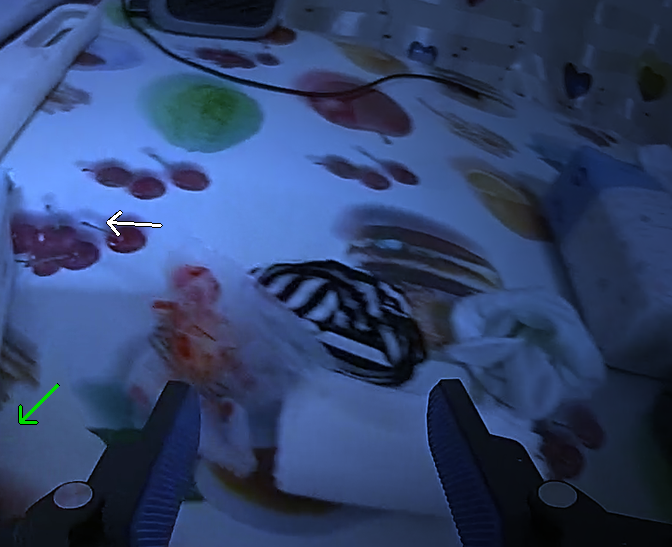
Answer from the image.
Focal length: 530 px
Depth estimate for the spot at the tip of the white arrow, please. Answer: 23.8 cm
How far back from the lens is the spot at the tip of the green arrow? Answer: 16.0 cm
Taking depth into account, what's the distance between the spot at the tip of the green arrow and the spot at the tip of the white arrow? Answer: 11.1 cm
